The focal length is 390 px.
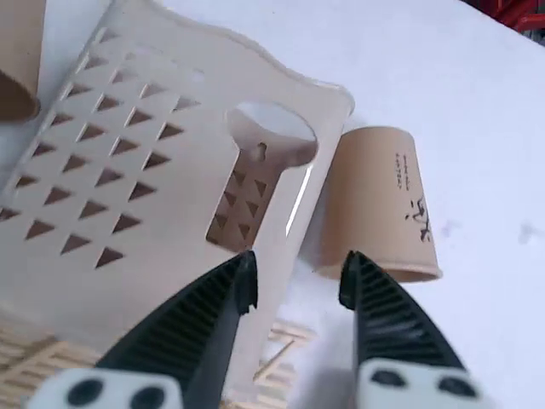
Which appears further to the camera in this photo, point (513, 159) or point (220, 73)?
point (513, 159)

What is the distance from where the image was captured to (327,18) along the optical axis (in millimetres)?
318

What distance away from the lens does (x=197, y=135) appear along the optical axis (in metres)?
0.225

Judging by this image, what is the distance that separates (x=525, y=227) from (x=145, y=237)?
0.303 m

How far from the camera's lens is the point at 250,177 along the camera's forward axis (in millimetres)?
277

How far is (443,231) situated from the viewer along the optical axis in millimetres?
310

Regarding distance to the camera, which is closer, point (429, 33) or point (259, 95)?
point (259, 95)

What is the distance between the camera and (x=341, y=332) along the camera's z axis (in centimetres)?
28.5

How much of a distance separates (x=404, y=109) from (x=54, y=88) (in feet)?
0.878

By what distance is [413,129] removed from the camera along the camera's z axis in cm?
31.8

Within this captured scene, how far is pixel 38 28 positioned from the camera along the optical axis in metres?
0.270

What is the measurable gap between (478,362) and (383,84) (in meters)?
0.232

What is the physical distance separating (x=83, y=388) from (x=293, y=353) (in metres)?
0.221

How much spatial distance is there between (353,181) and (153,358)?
19.1cm

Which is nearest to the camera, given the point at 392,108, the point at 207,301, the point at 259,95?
the point at 207,301

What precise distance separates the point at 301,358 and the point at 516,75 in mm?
303

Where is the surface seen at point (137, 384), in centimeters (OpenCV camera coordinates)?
(-2.6, 3.7, 7.6)

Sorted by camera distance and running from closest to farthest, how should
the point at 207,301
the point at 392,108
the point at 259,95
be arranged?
the point at 207,301
the point at 259,95
the point at 392,108

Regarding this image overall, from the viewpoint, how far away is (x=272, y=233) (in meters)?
0.217

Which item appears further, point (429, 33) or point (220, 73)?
point (429, 33)

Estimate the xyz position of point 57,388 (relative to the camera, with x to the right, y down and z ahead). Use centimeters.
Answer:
(-4.0, 3.7, 7.4)

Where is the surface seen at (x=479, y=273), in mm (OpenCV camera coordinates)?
(169, 60, 311)

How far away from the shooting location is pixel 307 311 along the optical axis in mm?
284
